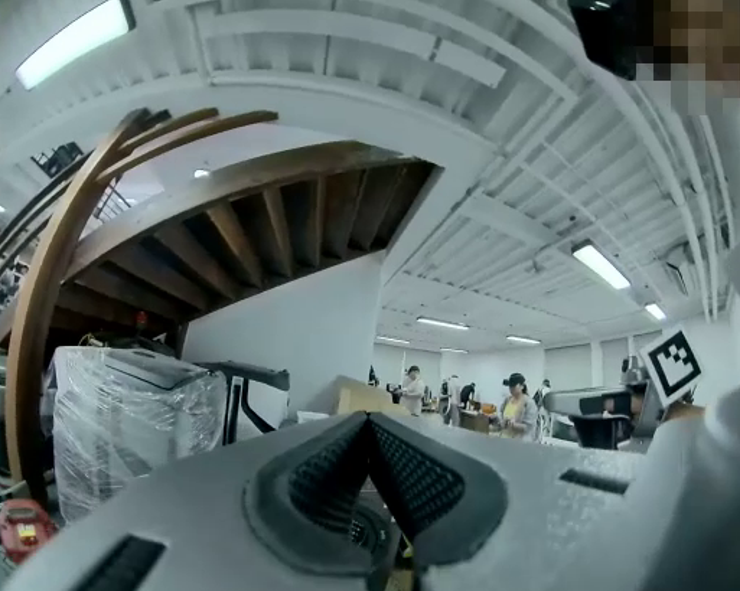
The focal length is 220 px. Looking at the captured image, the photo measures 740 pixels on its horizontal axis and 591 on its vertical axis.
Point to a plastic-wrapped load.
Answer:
[130,411]

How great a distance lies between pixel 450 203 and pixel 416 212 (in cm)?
26.7

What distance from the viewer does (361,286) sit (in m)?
2.22

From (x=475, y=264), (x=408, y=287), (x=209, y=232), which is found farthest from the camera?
(x=408, y=287)

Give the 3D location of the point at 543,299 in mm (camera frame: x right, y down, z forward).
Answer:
(2858, 29, 3080)

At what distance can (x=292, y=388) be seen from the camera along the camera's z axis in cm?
180.1

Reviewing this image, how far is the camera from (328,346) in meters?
1.99

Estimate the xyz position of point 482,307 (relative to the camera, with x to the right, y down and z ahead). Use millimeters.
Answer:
(2081, 212, 3785)

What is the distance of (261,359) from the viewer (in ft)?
5.83

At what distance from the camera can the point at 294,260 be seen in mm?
1902

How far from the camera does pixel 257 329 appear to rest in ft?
5.98

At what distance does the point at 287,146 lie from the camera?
922 mm

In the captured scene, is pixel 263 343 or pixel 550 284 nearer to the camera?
pixel 263 343

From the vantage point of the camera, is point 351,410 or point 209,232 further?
point 351,410

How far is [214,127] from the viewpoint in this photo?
2.565ft

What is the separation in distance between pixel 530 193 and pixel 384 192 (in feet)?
3.80

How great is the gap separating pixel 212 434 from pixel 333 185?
55.12 inches

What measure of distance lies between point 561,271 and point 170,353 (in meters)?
4.18
